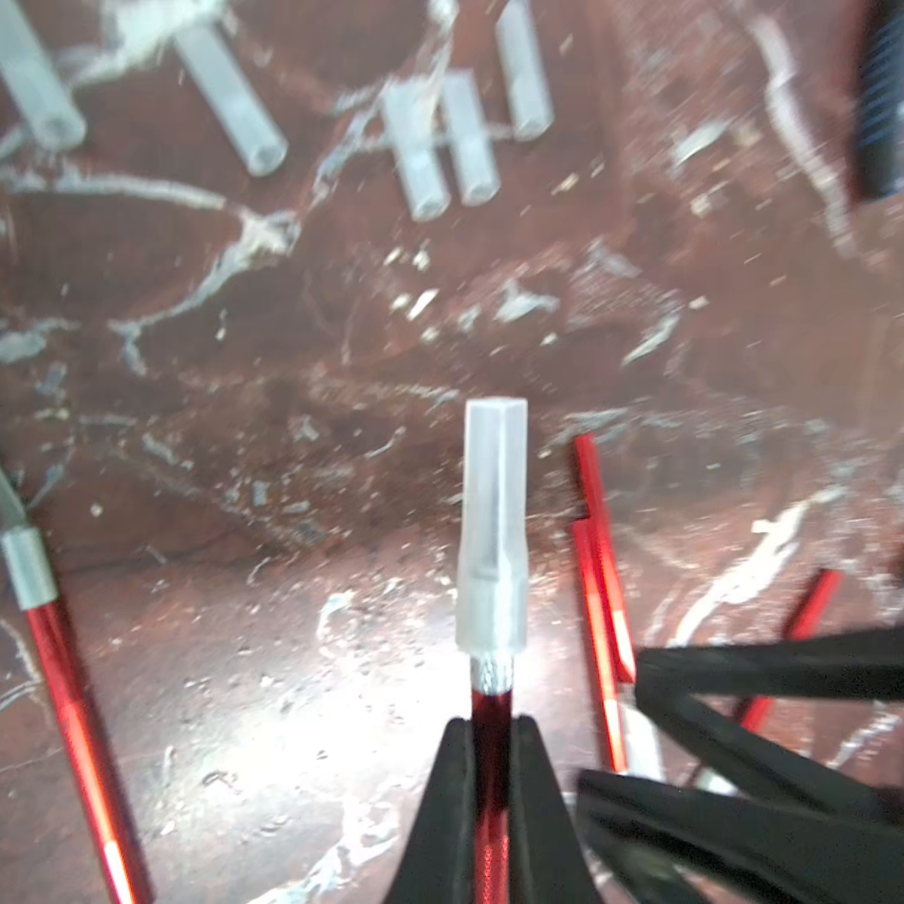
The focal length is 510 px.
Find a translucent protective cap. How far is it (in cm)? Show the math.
Position in the image: (493, 472)
Edge pixels: (491, 658), (497, 397)
Size in pixels = sqrt((497 - 491)**2 + (658 - 397)**2) = 261 px
Actual size ~ 4.1 cm
Distance = focal length * actual size / size in pixels = 510 * 4.1 / 261 = 8.0 cm
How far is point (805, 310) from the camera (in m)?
0.245
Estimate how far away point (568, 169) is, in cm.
20.1
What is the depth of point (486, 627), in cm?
8.4
